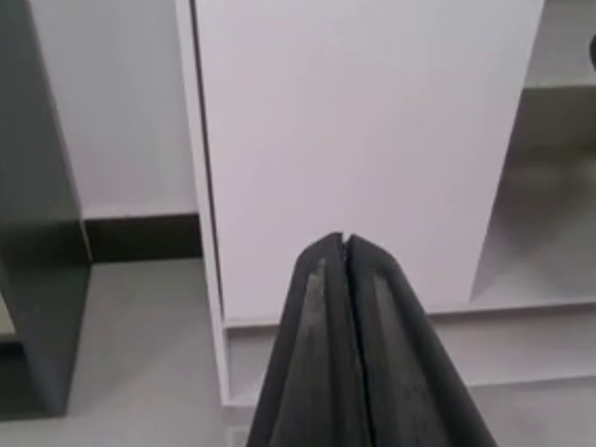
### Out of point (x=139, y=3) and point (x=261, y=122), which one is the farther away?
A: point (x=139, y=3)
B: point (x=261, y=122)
A

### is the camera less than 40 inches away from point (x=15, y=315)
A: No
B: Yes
B

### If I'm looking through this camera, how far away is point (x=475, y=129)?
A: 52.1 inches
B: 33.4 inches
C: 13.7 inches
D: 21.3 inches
D

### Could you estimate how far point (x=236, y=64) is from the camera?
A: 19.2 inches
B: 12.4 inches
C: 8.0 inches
A

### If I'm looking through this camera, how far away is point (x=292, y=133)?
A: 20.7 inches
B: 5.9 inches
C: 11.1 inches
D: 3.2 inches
A

